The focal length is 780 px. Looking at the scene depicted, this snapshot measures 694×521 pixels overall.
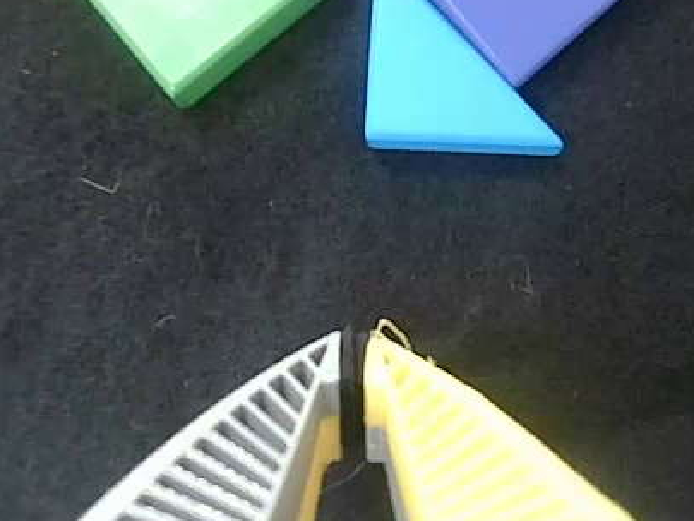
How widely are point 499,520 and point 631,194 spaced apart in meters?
0.08

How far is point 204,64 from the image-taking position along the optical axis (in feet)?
0.47

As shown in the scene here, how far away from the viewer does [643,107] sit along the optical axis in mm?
142

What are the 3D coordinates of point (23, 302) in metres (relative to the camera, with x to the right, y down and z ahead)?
(-0.061, 0.008, 0.151)

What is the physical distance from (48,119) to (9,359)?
0.151 ft

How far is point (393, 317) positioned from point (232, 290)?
0.100 feet

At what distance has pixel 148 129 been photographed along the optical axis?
5.94 inches

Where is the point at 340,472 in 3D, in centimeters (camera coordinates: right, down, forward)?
(-0.1, 3.8, 14.4)

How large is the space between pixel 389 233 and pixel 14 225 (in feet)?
0.23

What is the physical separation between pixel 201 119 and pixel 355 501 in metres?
0.08

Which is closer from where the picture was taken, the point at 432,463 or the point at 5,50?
the point at 432,463

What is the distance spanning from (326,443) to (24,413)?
0.215ft

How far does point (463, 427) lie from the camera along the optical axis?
104mm

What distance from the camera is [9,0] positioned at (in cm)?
15.6

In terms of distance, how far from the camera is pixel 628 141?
0.14 metres

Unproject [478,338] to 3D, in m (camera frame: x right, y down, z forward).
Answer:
(0.024, 0.014, 0.143)

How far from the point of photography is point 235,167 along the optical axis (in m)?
0.15

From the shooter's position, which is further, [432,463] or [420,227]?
[420,227]

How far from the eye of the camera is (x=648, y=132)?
0.14 m

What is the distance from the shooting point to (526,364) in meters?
0.14

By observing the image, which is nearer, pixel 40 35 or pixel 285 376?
pixel 285 376
